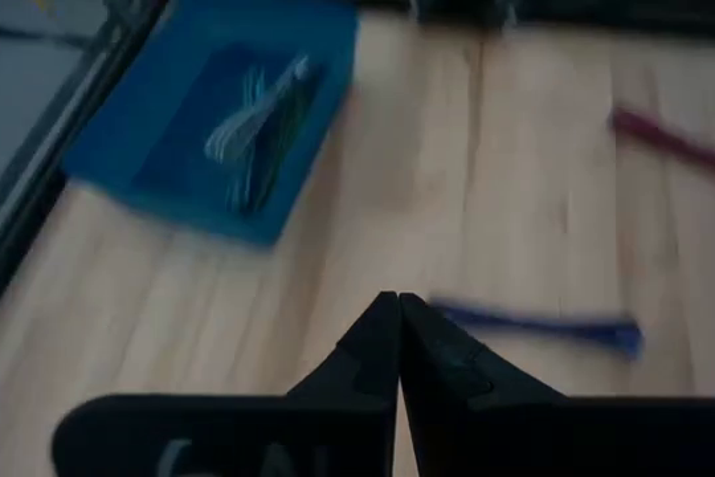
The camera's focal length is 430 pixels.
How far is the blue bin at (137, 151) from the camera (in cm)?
42.8
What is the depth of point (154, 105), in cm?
43.7
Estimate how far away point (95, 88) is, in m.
0.461
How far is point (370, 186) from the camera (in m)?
0.407
